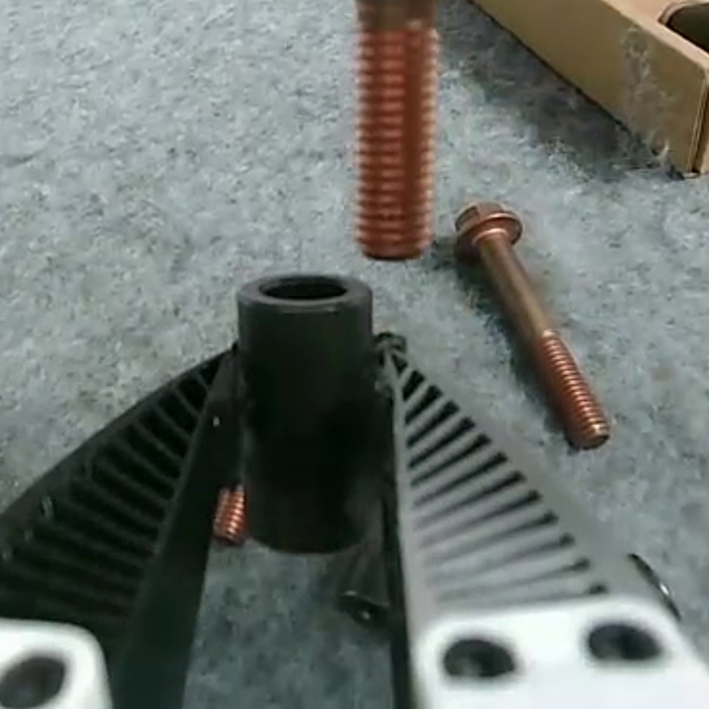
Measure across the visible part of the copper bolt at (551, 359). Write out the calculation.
Physical span ≈ 7.3 cm
Opposite edges: (474, 204), (595, 446)
Span in the image = √((595 − 474)² + (446 − 204)²) = 271 px
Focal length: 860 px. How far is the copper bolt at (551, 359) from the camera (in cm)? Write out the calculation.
Distance from the camera = focal length × physical span ÷ span in the image = 860 × 7.3 ÷ 271 = 23.2 cm
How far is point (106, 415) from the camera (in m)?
0.234
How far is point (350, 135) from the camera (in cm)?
29.6
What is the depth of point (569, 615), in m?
0.075
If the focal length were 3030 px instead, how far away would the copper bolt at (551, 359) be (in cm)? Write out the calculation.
Distance from the camera = focal length × physical span ÷ span in the image = 3030 × 7.3 ÷ 271 = 81.6 cm
